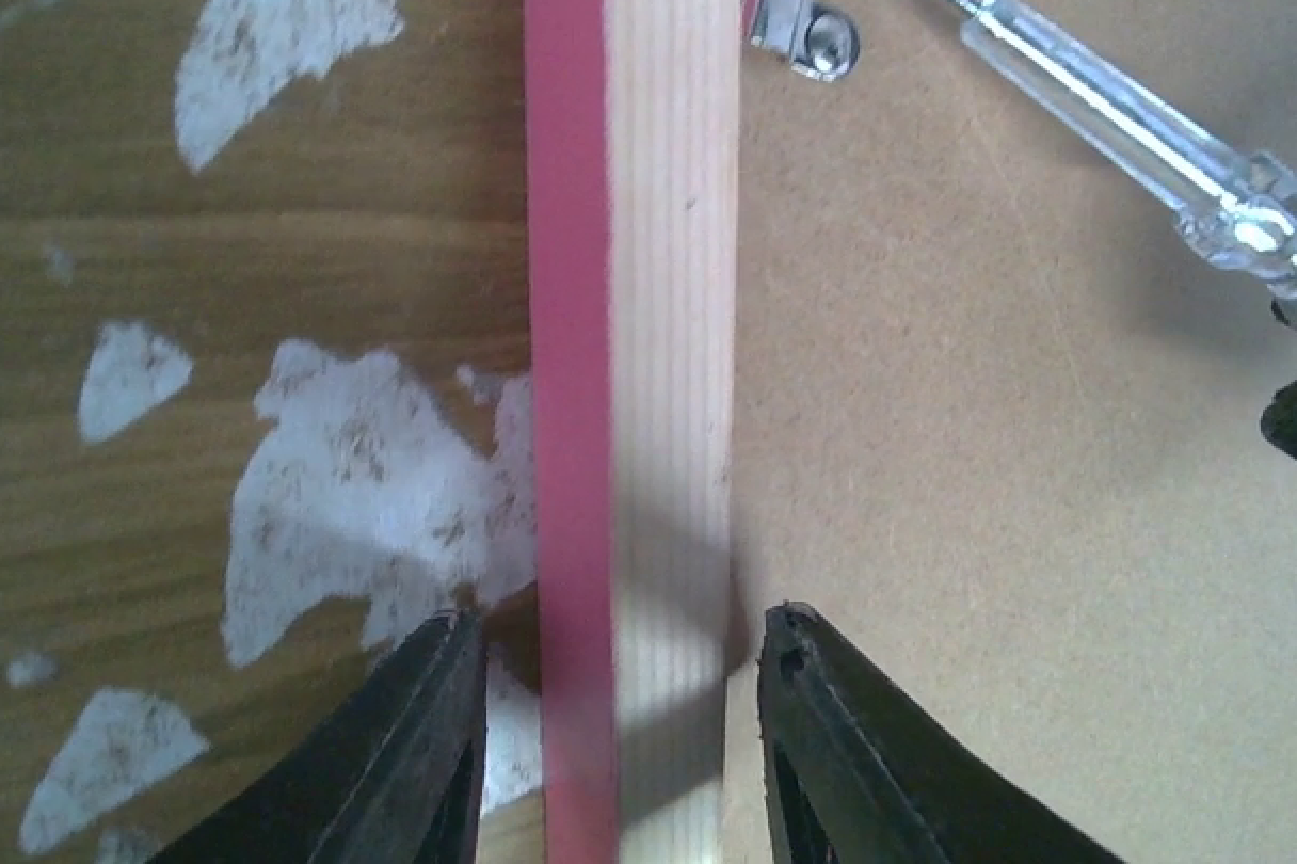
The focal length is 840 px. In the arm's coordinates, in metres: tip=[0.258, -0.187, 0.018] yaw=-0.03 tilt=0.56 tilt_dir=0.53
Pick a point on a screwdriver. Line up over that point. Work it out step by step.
Screwdriver: pixel (1238, 201)
Where the gripper would land: (621, 661)
Gap right in the picture ≈ 0.062 m
Gap up in the picture ≈ 0.051 m
Picture right, in the arm's axes = (cos(yaw), sin(yaw)) = (cos(-0.03), sin(-0.03)) = (1.000, -0.030)
Picture up, in the arm's axes = (-sin(yaw), cos(yaw)) = (0.030, 1.000)
Move = gap right · picture right + gap up · picture up = 0.062 · (1.000, -0.030) + 0.051 · (0.030, 1.000) = (0.064, 0.049) m
Target = tip + move = (0.258, -0.187) + (0.064, 0.049) = (0.322, -0.138) m
Length of the move = √(0.064² + 0.049²) = 0.081 m
Lined up before the move (within 0.02 m)? 0.081 ≥ 0.02, so no
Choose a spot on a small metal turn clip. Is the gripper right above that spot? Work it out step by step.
Small metal turn clip: pixel (786, 22)
Where the gripper would land: (621, 661)
Gap right in the picture ≈ 0.020 m
Gap up in the picture ≈ 0.071 m
Picture right, in the arm's axes = (cos(yaw), sin(yaw)) = (cos(-0.03), sin(-0.03)) = (1.000, -0.030)
Picture up, in the arm's axes = (-sin(yaw), cos(yaw)) = (0.030, 1.000)
Move = gap right · picture right + gap up · picture up = 0.020 · (1.000, -0.030) + 0.071 · (0.030, 1.000) = (0.022, 0.070) m
Target = tip + move = (0.258, -0.187) + (0.022, 0.070) = (0.280, -0.117) m
Length of the move = √(0.022² + 0.070²) = 0.073 m
Lined up (within 0.02 m)? 0.073 ≥ 0.02, so no
